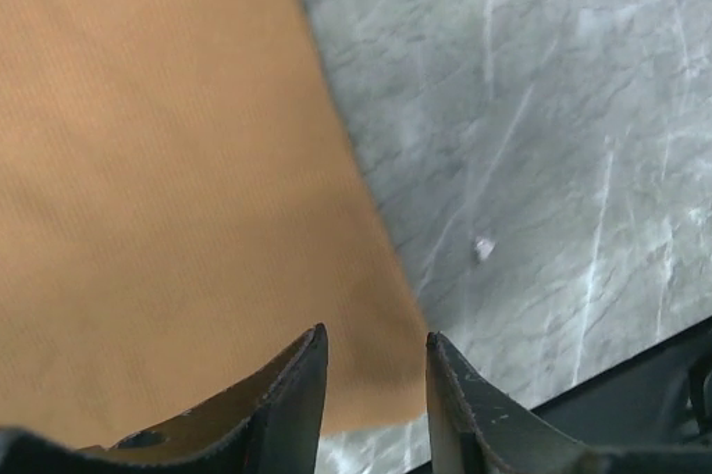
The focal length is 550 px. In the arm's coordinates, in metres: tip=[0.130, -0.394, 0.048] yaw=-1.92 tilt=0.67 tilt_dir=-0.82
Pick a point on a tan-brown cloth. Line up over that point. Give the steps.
Tan-brown cloth: at (166, 213)
Going straight down, the gripper lands at: (345, 304)
Gap right in the picture ~ -0.052 m
Gap up in the picture ~ 0.033 m
Picture right, in the arm's axes = (cos(yaw), sin(yaw)) = (cos(-1.92), sin(-1.92)) = (-0.342, -0.940)
Picture up, in the arm's axes = (-sin(yaw), cos(yaw)) = (0.940, -0.342)
Move = gap right * picture right + gap up * picture up = -0.052 * (-0.342, -0.940) + 0.033 * (0.940, -0.342) = (0.049, 0.038) m
Target = tip + move = (0.130, -0.394) + (0.049, 0.038) = (0.179, -0.356) m
Distance to move = sqrt(0.049**2 + 0.038**2) = 0.062 m
Lined up to begin with (within 0.02 m)? 0.062 >= 0.02, so no
